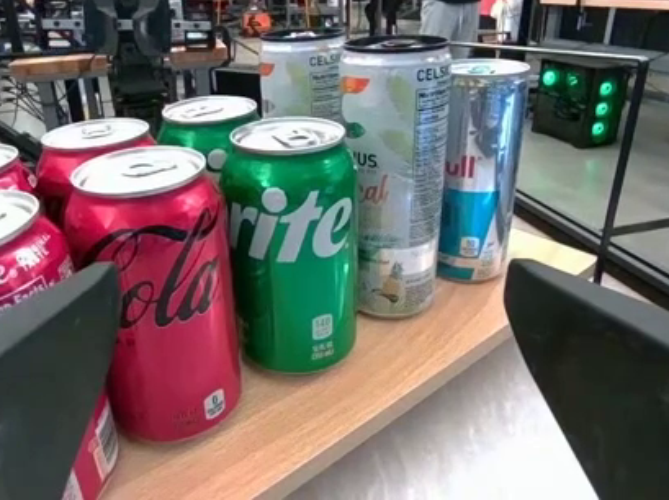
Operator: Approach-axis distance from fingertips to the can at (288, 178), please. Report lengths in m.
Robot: 0.126 meters.
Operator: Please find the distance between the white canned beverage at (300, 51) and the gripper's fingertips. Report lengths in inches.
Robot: 7.8 inches.
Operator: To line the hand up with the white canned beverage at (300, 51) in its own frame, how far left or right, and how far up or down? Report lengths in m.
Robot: 0.007 meters right, then 0.034 meters up.
